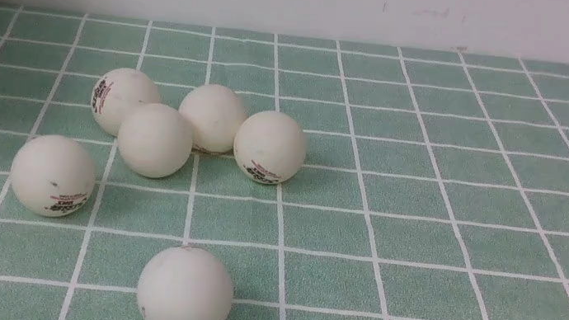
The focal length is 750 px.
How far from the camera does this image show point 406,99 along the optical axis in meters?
0.527

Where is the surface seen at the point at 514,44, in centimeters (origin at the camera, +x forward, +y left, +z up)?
(60.3, -17.8, 8.9)

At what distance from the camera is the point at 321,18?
58.5 centimetres

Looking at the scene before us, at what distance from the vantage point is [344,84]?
1.753 feet

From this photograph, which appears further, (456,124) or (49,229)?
(456,124)

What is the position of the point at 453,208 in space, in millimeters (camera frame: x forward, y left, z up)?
(427, -94, -27)

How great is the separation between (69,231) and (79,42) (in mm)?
210

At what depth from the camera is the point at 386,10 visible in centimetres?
58.3

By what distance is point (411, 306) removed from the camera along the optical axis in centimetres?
35.5

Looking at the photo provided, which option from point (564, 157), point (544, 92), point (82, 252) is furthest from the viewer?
point (544, 92)

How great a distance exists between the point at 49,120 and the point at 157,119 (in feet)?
0.301

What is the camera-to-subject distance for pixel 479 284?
1.228 feet

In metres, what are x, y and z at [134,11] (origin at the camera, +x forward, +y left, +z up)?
(0.577, 0.116, 0.115)

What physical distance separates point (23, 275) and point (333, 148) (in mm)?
205

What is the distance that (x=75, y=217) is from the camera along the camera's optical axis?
373 millimetres

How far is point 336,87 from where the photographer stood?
0.528 m

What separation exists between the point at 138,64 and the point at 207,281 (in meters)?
0.255

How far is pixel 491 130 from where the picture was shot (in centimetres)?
50.7

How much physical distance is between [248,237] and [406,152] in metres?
0.137

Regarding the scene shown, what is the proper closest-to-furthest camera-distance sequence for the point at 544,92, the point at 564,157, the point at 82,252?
the point at 82,252 → the point at 564,157 → the point at 544,92

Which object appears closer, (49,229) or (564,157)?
(49,229)

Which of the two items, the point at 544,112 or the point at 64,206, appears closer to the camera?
the point at 64,206

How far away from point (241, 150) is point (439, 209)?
0.116 m
